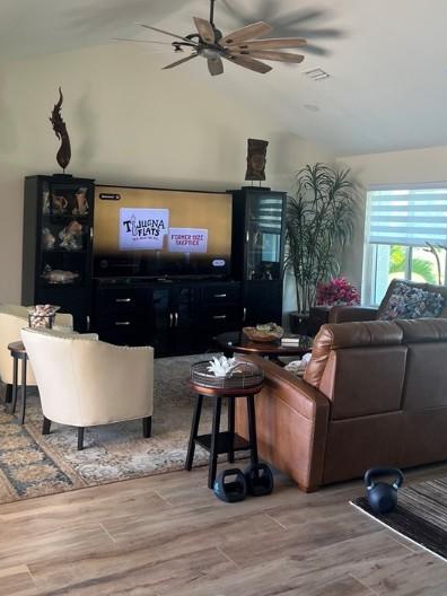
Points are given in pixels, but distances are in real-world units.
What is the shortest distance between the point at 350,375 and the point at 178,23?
4167mm

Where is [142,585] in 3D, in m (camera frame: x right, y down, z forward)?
(-0.33, 1.19, 2.82)

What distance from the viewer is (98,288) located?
6732 millimetres

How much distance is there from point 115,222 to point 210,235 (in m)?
1.16

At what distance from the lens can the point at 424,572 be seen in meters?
2.95

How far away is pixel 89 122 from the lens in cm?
695

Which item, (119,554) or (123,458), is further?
(123,458)

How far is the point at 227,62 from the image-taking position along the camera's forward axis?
267 inches

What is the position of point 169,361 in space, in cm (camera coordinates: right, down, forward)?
(-56, 66, 692)

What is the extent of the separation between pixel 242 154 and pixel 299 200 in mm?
971

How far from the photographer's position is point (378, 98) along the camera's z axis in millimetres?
6278

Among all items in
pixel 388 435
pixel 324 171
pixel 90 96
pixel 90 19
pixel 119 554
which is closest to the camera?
pixel 119 554

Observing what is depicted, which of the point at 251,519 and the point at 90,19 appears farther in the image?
the point at 90,19

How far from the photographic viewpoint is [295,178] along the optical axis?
27.0ft

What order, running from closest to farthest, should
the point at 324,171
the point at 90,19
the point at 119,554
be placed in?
the point at 119,554 → the point at 90,19 → the point at 324,171

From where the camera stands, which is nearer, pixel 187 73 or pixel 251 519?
pixel 251 519

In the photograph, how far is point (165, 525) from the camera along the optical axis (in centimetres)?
334

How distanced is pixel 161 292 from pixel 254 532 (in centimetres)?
400

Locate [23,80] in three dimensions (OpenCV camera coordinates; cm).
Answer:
(-205, -222, 658)

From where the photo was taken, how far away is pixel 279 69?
6.51 meters

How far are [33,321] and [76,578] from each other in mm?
2339

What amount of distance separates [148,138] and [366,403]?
181 inches

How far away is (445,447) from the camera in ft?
13.7
